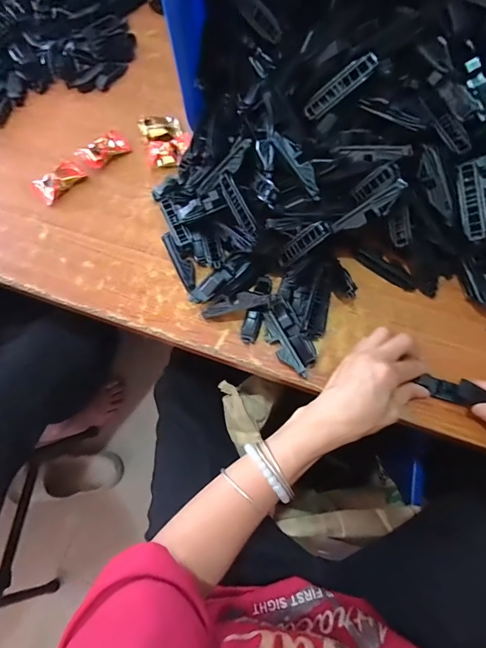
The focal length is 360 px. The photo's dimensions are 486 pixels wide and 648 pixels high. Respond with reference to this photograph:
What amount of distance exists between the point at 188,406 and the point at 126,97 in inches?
17.70

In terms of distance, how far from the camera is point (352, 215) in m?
0.359

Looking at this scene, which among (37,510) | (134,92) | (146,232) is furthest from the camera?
(37,510)

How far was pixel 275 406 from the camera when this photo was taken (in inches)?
22.95

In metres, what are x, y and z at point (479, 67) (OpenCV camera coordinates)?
(0.219, -0.237, 0.332)

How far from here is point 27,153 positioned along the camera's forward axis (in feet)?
1.584

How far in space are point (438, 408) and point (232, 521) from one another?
0.749 feet

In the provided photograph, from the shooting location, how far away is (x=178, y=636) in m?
0.221

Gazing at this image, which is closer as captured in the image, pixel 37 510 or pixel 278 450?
pixel 278 450

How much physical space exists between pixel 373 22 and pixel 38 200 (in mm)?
421

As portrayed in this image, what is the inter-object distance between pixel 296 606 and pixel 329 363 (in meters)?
0.238

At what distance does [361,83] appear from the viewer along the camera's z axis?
0.348 meters

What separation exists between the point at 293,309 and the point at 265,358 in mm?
60

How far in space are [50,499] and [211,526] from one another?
28.43 inches

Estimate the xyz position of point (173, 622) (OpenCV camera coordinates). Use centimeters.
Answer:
(-4.4, 19.1, 22.9)

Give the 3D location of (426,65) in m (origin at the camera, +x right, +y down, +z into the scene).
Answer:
(0.175, -0.247, 0.342)

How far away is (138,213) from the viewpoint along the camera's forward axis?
0.446 meters

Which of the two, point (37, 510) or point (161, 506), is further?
point (37, 510)

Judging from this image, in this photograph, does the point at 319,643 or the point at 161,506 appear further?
the point at 161,506

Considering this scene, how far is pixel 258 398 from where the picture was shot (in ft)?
1.772

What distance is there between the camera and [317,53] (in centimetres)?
34.5

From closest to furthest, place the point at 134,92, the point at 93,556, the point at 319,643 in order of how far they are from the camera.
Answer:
the point at 319,643 → the point at 134,92 → the point at 93,556

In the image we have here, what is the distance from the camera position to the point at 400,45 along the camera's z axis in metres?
0.344
